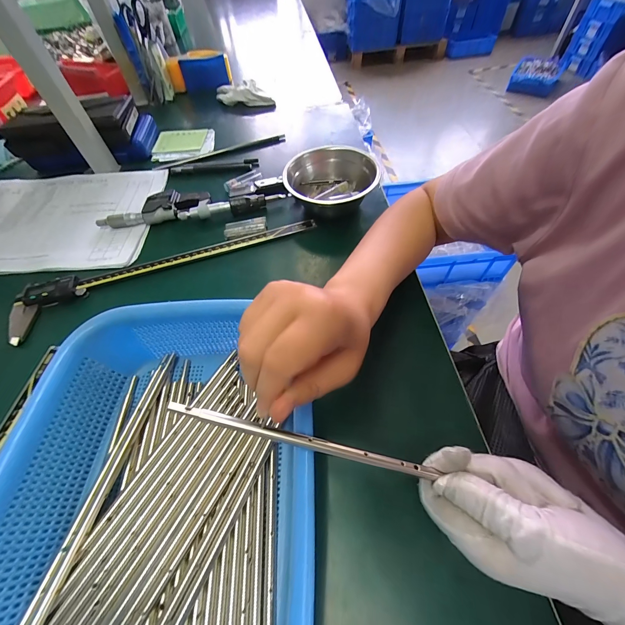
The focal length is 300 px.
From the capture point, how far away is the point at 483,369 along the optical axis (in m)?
0.367

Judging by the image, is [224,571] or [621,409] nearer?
[621,409]

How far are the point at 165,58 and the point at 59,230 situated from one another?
1.523ft

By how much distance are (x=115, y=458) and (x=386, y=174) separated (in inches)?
65.80

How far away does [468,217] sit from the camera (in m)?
0.263

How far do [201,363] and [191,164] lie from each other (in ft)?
1.185

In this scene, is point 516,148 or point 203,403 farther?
point 203,403

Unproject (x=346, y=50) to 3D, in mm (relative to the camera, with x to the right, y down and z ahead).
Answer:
(237, -1807, 2049)

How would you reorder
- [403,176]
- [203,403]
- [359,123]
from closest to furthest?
[203,403] → [359,123] → [403,176]

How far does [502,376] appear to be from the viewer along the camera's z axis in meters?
0.351

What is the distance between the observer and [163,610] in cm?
19.9

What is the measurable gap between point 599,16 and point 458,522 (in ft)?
8.918

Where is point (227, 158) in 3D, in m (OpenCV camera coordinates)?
(-0.147, -0.265, 0.511)

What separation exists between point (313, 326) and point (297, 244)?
0.259m

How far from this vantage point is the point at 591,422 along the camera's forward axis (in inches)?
7.96

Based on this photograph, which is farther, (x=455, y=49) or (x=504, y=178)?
(x=455, y=49)

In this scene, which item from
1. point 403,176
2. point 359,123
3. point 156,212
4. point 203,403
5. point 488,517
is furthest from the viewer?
point 403,176

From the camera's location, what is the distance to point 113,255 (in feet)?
1.298

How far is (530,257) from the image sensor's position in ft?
0.792

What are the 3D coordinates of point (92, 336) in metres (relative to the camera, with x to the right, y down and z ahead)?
(-0.188, 0.020, 0.254)

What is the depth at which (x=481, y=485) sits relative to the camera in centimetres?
17.6

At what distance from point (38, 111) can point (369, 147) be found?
58.94 inches

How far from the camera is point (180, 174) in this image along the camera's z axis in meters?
0.487
